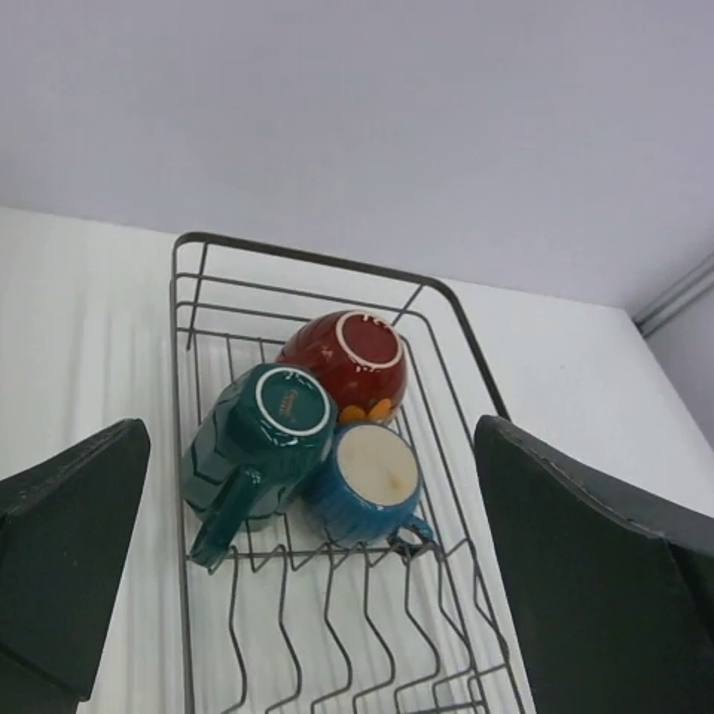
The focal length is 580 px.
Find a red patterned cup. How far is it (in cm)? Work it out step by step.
Position in the image: (351, 348)
Edges: (312, 322), (397, 405)
Apparent size = sqrt((397 - 312)^2 + (405 - 322)^2) = 119 px
Actual size ≈ 9.3 cm
Depth = focal length * actual size / apparent size = 580 * 9.3 / 119 = 45.3 cm
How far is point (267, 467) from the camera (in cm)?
33.9
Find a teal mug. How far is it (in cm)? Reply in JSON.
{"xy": [262, 439], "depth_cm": 33.0}
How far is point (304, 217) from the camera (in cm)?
59.5
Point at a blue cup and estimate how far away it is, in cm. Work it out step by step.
Position in the image: (362, 494)
Edges: (348, 424), (373, 540)
Apparent size = sqrt((373 - 348)^2 + (540 - 424)^2) = 119 px
Actual size ≈ 8.1 cm
Depth = focal length * actual size / apparent size = 580 * 8.1 / 119 = 39.5 cm
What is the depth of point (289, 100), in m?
0.484
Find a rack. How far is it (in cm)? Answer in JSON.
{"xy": [302, 624], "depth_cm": 40.4}
